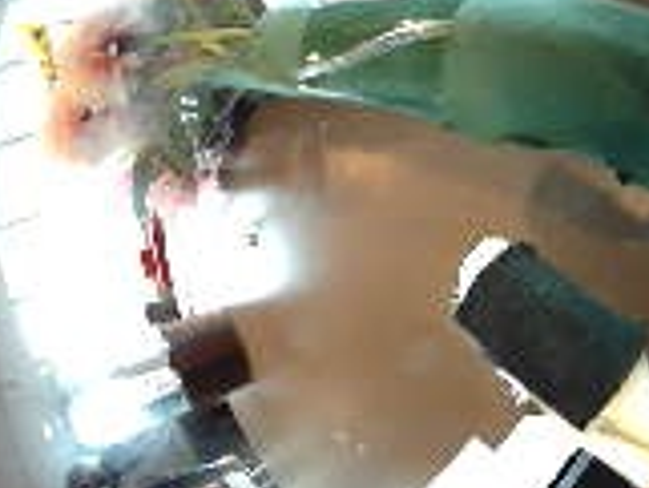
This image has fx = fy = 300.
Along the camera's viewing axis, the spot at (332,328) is 201 millimetres out.
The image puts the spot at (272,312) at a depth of 281 millimetres.
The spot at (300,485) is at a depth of 392 millimetres.
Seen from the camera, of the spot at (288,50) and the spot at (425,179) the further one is the spot at (425,179).
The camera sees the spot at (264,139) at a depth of 235 millimetres.
